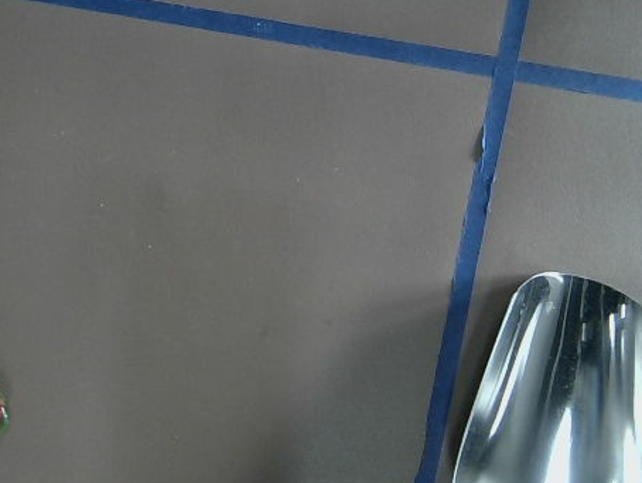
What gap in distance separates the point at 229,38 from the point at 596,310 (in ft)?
0.715

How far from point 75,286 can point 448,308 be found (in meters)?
0.189

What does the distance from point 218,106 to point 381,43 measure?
8.6cm

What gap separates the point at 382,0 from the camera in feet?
1.039

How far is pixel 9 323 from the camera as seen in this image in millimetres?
333

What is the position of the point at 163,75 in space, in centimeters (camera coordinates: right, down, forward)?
(-7.9, -8.3, 32.2)

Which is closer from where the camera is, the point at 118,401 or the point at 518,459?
the point at 518,459

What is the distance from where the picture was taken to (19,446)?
1.105 ft

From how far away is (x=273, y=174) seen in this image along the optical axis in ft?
1.063

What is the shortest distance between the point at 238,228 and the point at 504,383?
5.74 inches

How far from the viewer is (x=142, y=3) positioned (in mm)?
320

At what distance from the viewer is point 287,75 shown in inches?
12.62

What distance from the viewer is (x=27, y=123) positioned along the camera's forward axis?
0.326 metres

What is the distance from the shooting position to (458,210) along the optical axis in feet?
1.058

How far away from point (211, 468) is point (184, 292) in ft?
0.297

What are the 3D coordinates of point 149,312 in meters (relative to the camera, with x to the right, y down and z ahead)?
(-0.087, 0.036, 0.330)

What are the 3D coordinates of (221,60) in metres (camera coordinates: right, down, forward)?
(-0.050, -0.090, 0.321)

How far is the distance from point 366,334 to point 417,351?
26 mm

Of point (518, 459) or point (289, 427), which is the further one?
point (289, 427)

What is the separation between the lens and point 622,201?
12.60 inches
